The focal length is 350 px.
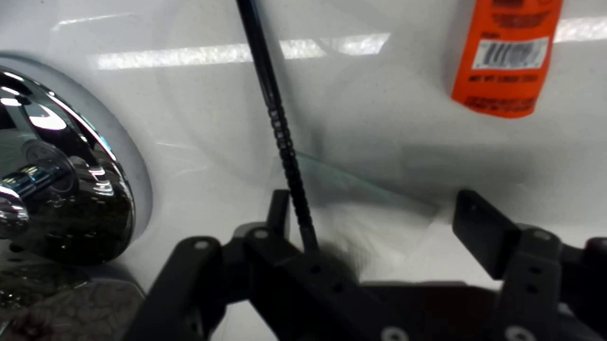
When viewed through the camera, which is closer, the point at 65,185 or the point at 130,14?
the point at 130,14

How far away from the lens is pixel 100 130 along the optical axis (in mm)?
172

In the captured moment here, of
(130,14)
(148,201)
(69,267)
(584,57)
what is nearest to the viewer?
(584,57)

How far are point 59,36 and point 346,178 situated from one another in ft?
0.497

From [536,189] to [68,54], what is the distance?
225 millimetres

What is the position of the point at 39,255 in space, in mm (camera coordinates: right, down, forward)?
(-177, 56, 231)

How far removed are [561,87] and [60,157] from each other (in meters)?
0.233

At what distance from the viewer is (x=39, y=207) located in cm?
19.0

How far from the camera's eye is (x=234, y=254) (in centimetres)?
11.6

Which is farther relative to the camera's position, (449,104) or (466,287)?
(449,104)

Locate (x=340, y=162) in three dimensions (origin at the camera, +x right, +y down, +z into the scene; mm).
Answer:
(16, -5, 166)

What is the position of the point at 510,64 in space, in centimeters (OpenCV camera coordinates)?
(7.1, -3.7, 12.1)

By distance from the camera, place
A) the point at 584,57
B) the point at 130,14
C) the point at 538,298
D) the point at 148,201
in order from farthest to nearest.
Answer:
the point at 148,201 → the point at 130,14 → the point at 584,57 → the point at 538,298

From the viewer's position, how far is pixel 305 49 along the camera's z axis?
14.3 centimetres

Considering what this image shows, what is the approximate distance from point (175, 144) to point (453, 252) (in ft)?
0.503

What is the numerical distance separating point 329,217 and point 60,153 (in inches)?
5.72

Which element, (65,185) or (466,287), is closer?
(466,287)

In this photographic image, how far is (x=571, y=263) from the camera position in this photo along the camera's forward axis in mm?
111

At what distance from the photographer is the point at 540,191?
15.2cm

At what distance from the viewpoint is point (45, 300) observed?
7.35 inches

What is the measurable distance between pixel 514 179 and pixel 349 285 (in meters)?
0.106

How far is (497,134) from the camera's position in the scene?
0.144 m

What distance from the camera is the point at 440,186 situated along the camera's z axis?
0.527 feet
